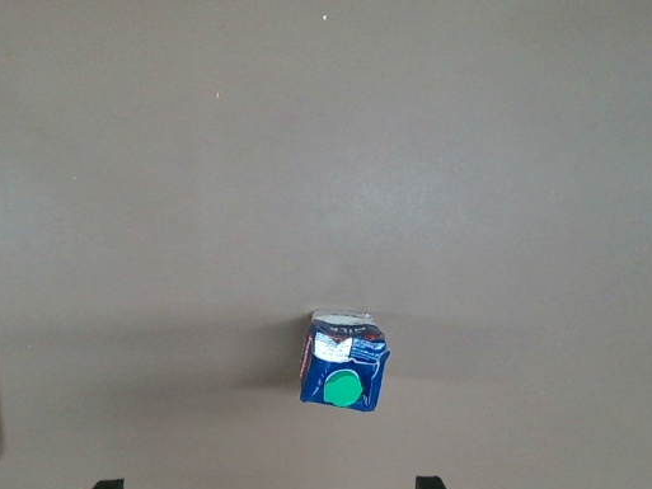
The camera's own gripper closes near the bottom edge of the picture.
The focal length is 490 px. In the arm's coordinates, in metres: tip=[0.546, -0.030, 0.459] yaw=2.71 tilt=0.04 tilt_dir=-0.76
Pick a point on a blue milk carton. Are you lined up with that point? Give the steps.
Blue milk carton: at (346, 352)
Going straight down, the gripper lands at: (303, 315)
Offset right in the image: about 0.041 m
Offset up in the image: about -0.008 m
Image right, in the arm's axes = (cos(yaw), sin(yaw)) = (cos(2.71), sin(2.71)) = (-0.908, 0.418)
Image up, in the arm's axes = (-sin(yaw), cos(yaw)) = (-0.418, -0.908)
Move = offset right * image right + offset up * image up = 0.041 * (-0.908, 0.418) + (-0.008) * (-0.418, -0.908) = (-0.034, 0.024) m
Goal = tip + move = (0.546, -0.030) + (-0.034, 0.024) = (0.512, -0.006) m
Distance to move = sqrt((-0.034)^2 + 0.024^2) = 0.042 m
Lined up (within 0.02 m)? 0.042 >= 0.02, so no
